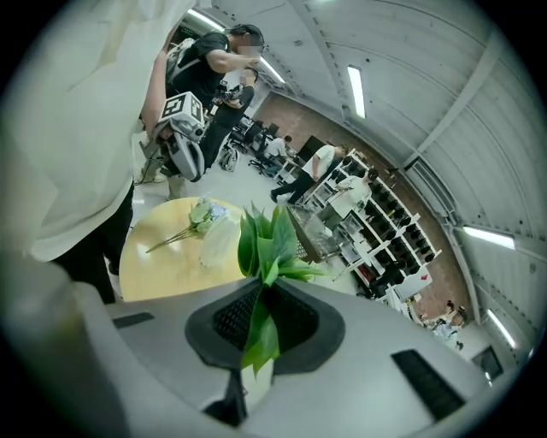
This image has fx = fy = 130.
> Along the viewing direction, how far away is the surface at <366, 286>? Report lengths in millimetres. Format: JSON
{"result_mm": 2574}
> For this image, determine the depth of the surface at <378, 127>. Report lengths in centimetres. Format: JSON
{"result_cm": 212.1}
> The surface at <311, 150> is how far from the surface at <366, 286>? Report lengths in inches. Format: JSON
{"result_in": 153.2}
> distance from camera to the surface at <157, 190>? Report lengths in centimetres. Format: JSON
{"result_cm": 116.9}
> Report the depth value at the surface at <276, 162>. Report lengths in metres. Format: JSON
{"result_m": 3.469}
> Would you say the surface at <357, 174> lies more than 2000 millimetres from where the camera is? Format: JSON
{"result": true}
